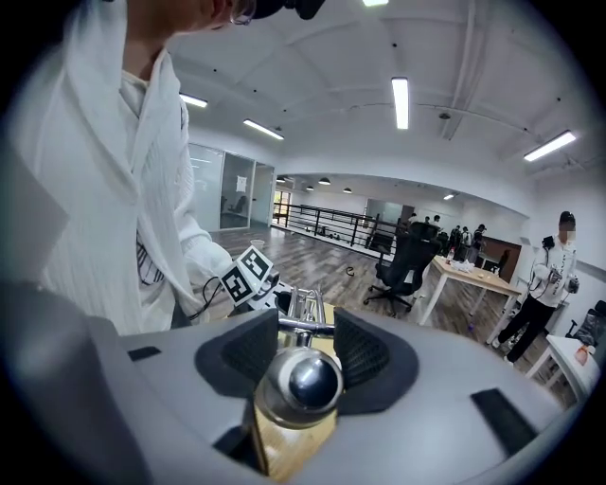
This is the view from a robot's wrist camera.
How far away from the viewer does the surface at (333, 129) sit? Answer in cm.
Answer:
Roughly 373.9 cm from the viewpoint.
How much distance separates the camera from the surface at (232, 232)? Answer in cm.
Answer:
Close to 423.3 cm.
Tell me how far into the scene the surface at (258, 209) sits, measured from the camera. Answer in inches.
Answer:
I'd estimate 218.0 in.
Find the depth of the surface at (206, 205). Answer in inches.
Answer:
Roughly 146.7 in.
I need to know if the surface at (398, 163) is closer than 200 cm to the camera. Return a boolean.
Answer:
false
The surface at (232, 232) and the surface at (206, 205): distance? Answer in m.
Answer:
The distance is about 1.145 m.
